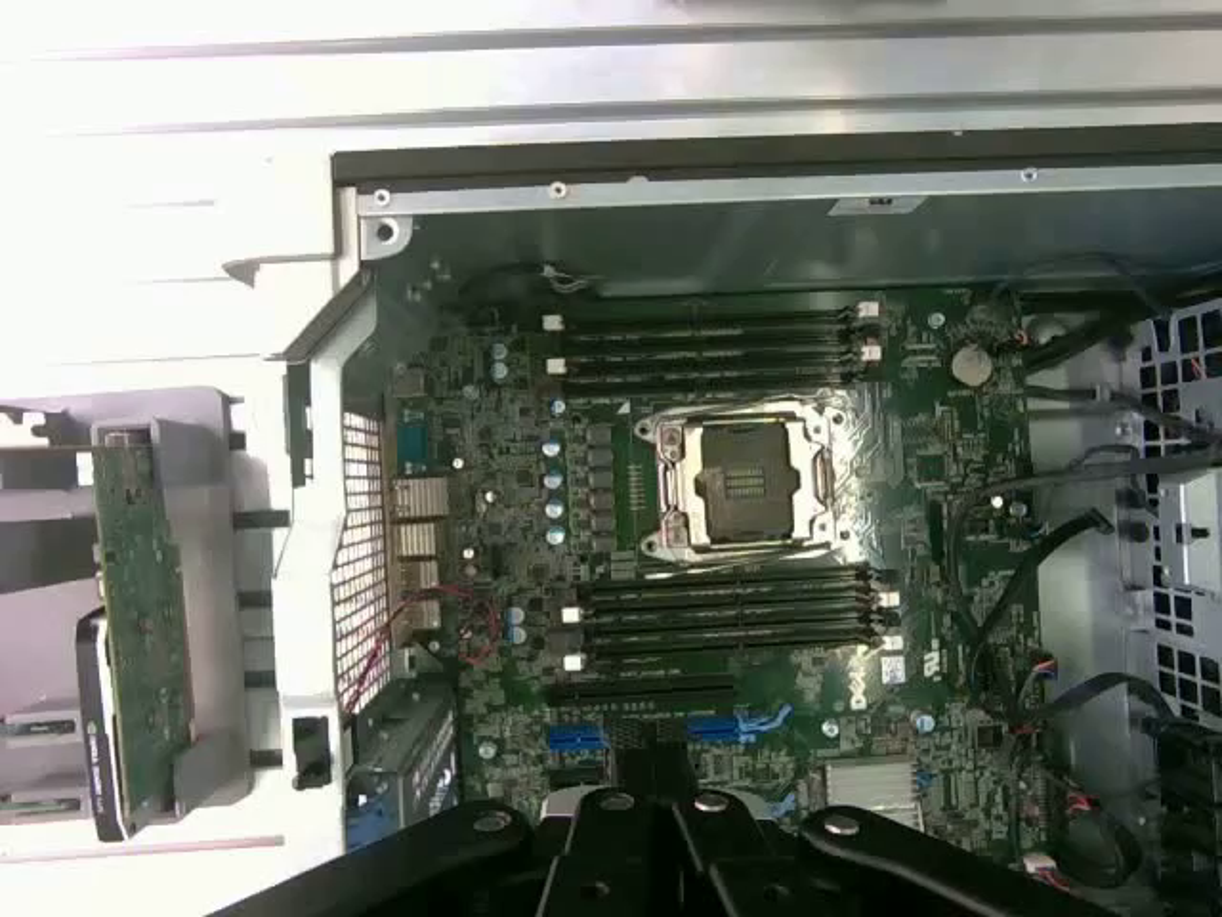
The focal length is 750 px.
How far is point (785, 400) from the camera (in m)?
0.362
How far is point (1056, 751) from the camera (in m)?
0.367
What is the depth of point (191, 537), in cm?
36.4
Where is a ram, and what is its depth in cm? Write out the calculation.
Position in the image: (144, 612)
Endpoints: (127, 430), (163, 812)
Size in pixels = √((163 − 127)² + (812 − 430)²) = 384 px
Real size ≈ 16.5 cm
Distance = focal length × real size / size in pixels = 750 × 16.5 / 384 = 32.2 cm
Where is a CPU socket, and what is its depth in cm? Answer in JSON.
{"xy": [743, 480], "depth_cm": 36.1}
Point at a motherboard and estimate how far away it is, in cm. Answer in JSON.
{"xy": [764, 518], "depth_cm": 36.1}
